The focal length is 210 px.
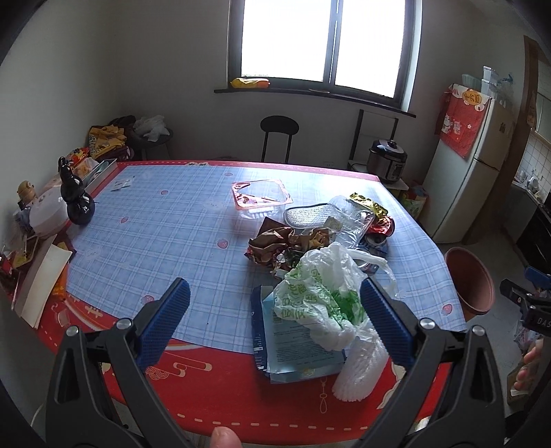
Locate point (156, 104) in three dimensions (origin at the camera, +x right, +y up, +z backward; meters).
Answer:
(-0.862, 0.842, -1.184)

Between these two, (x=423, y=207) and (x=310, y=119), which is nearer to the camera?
(x=310, y=119)

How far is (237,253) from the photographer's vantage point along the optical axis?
0.457 m

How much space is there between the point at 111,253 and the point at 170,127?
124.3 centimetres

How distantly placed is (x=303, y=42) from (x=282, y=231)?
1495 millimetres

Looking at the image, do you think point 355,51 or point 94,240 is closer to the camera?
point 94,240

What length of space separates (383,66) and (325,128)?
815mm

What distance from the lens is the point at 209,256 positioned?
0.443m

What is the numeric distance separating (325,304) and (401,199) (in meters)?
1.573

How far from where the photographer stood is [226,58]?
1062mm

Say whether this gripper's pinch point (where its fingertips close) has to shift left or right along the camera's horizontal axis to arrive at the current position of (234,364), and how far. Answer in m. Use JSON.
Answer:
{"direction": "left", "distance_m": 0.067}

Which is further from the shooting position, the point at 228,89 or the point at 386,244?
the point at 228,89

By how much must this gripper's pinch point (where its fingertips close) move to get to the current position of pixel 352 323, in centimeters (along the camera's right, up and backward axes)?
(11.0, -11.1, -13.4)

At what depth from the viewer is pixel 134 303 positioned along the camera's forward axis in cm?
33.2

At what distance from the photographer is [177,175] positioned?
27.46 inches

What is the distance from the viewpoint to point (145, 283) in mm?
371

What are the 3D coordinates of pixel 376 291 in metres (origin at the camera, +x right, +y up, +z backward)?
(0.051, -0.036, -0.095)

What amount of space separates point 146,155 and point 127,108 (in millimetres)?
434

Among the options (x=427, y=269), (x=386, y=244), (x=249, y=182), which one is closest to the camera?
(x=427, y=269)

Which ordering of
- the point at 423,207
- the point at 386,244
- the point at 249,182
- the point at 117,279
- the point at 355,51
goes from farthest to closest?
the point at 423,207, the point at 355,51, the point at 249,182, the point at 386,244, the point at 117,279

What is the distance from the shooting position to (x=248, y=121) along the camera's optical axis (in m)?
1.371

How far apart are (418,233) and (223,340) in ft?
1.780

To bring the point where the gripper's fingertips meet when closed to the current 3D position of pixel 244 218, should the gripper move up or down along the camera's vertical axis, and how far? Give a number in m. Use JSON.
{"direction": "up", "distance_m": 0.041}

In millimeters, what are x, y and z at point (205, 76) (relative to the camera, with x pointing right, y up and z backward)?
(-474, 968, -1123)

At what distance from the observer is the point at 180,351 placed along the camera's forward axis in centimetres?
28.1

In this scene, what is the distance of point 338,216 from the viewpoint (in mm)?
494

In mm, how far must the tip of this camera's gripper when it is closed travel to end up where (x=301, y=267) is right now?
189
